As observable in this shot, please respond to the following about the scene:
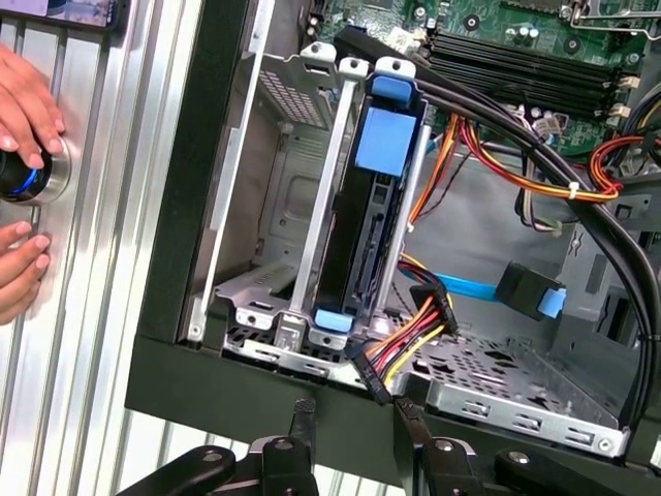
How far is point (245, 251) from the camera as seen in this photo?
298 mm

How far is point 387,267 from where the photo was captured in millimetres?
192

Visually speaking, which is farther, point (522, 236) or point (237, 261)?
point (522, 236)

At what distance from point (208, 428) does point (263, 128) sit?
0.631ft

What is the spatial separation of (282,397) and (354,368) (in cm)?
3.4

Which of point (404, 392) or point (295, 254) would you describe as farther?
point (295, 254)

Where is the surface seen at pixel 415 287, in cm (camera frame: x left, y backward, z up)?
(-3.9, -18.8, -1.6)

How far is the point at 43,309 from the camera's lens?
37.1 centimetres

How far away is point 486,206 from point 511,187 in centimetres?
2.4

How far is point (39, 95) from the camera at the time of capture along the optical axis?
33.7cm

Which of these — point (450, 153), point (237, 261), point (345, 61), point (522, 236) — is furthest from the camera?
point (522, 236)

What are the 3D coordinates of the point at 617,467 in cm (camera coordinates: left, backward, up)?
(-11.7, -16.5, -8.8)

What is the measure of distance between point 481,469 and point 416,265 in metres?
0.13

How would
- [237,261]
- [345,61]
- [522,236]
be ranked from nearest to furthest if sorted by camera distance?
[345,61] → [237,261] → [522,236]

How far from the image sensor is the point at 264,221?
340 millimetres

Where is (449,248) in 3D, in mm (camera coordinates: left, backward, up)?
(-97, -334, 3)

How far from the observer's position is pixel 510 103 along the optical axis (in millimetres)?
297

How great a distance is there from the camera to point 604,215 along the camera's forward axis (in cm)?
22.2

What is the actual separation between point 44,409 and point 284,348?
1.088 feet

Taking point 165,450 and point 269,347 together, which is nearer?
point 269,347

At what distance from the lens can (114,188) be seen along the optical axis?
355mm

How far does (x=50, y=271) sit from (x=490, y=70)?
0.41 m

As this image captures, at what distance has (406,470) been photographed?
12.3 cm
